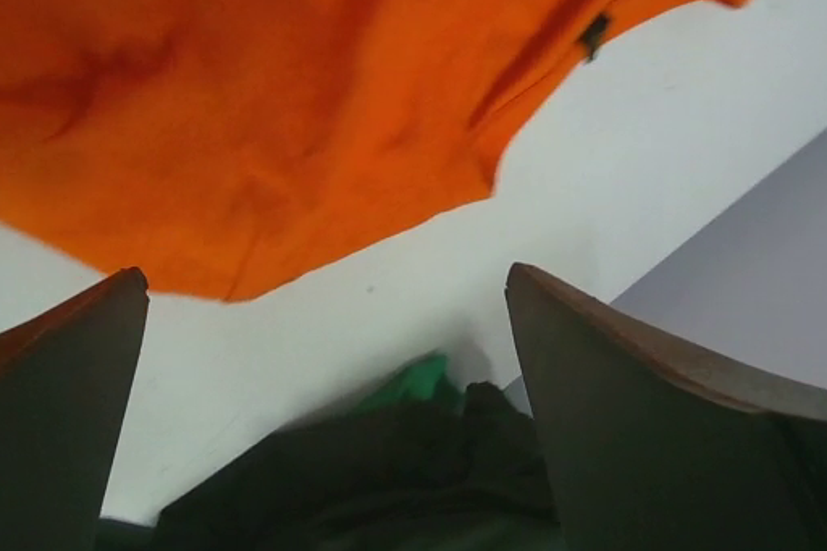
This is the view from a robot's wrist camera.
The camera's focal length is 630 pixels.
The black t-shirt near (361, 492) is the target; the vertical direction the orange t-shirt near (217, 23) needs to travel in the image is down.
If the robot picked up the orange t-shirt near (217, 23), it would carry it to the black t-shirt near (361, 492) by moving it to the right in the frame.
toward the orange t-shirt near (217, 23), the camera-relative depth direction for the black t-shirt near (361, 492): closer
